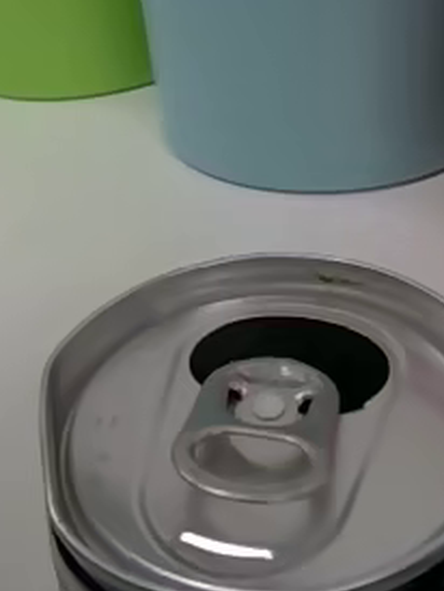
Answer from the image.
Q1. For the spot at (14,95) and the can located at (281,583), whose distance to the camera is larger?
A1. That's the spot at (14,95).

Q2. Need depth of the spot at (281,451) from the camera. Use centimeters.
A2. Its depth is about 8.8cm.

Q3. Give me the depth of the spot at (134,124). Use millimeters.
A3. Estimated at 399mm.

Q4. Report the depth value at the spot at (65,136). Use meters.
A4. About 0.395m.

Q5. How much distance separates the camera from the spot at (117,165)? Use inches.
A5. The spot at (117,165) sits about 14.5in away.

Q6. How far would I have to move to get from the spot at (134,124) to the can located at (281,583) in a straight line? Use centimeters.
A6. 34.4cm

